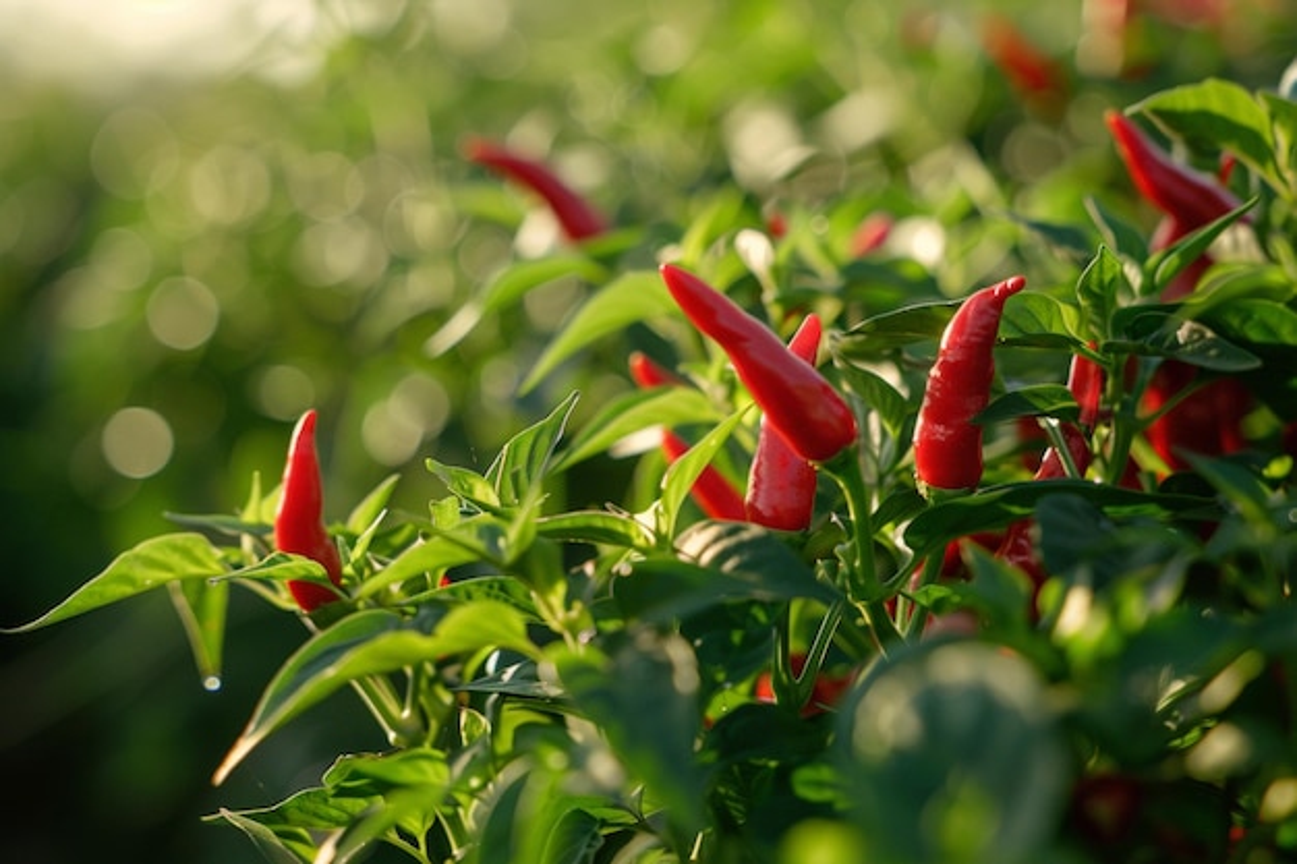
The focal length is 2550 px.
Operator: Between the green leaf at (367, 659) and the sunlit leaf at (603, 318), which is nearer the lens?
Robot: green leaf
Operator: will need to grip the red chili pepper at (960, 392), how wide is it
[m] Just the number.
Robot: 0.015
Operator: Estimate how far from the lens the red chili pepper at (960, 392) is. [m] Just the number.
Robot: 0.601
